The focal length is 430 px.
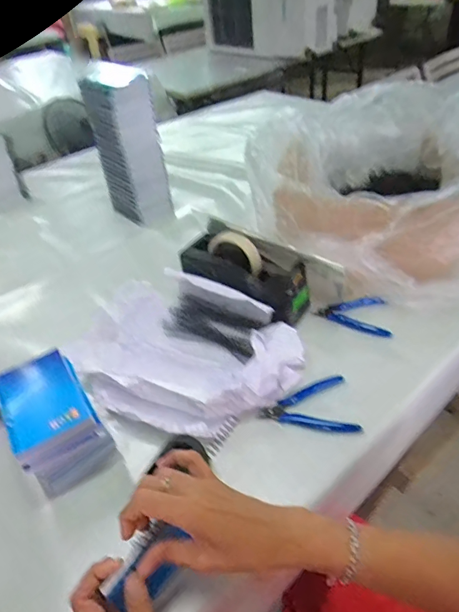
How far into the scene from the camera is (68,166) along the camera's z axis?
118.7 centimetres

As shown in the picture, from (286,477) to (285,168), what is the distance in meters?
0.44

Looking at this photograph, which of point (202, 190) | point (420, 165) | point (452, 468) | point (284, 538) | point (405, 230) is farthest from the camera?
point (452, 468)

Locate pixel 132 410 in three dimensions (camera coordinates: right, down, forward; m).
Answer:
(-0.124, 0.134, 0.550)

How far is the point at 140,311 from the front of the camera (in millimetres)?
680

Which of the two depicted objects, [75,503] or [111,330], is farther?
[111,330]

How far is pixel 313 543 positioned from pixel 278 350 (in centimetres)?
26.6

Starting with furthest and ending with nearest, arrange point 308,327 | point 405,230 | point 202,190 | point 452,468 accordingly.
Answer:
point 452,468
point 202,190
point 308,327
point 405,230

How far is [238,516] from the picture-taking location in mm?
347

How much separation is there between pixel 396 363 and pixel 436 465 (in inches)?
28.70

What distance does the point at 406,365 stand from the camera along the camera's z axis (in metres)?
0.59

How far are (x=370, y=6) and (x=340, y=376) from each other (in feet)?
8.15

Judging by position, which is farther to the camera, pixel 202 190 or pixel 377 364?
pixel 202 190

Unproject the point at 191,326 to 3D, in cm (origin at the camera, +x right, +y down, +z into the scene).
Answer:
(-5.9, 3.3, 67.0)

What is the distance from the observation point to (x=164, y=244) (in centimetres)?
90.7

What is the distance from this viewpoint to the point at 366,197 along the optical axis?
0.60 m

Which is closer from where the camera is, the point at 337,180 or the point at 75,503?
the point at 75,503

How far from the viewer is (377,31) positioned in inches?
95.34

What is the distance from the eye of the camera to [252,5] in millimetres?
2213

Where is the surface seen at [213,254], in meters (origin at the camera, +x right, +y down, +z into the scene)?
(-0.025, -0.081, 0.672)

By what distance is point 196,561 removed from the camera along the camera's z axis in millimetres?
343

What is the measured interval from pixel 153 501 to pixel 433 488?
1067 mm

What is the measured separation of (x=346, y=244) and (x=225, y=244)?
181 millimetres
